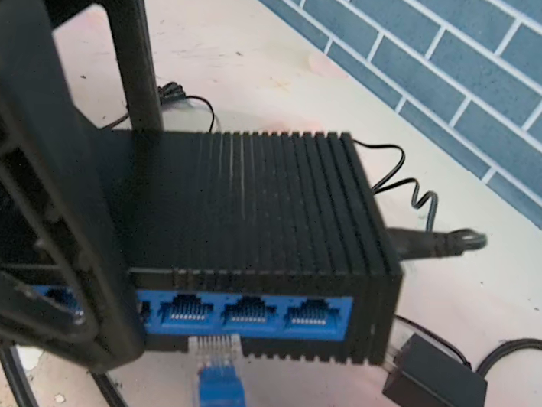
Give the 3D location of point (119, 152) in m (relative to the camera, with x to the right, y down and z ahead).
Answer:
(-0.046, -0.014, 0.150)

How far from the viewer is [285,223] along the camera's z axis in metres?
0.126

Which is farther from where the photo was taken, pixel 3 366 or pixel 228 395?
pixel 3 366

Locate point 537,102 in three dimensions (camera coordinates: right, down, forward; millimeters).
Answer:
(254, -90, 531)

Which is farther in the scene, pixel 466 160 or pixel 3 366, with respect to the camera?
pixel 466 160

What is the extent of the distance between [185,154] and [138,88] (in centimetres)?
2.7

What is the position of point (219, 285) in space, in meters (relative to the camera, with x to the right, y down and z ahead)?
(-0.012, 0.017, 0.113)

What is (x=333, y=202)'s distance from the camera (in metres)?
0.134

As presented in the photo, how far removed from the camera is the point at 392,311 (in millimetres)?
122

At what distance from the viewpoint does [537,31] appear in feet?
1.696

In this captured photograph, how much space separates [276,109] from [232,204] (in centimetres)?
39.1

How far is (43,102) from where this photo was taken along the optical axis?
0.076 m

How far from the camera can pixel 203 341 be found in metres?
0.114

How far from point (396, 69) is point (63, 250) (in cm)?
58.4

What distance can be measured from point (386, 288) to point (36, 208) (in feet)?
0.245

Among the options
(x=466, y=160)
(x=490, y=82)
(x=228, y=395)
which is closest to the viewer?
(x=228, y=395)

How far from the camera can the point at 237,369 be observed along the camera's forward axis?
105 millimetres

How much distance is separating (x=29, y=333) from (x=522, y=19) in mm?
540

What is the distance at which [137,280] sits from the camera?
11.1 centimetres

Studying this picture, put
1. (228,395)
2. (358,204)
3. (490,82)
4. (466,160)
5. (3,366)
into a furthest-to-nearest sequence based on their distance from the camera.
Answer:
(466,160) → (490,82) → (3,366) → (358,204) → (228,395)

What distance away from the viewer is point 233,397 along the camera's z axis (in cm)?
9.7
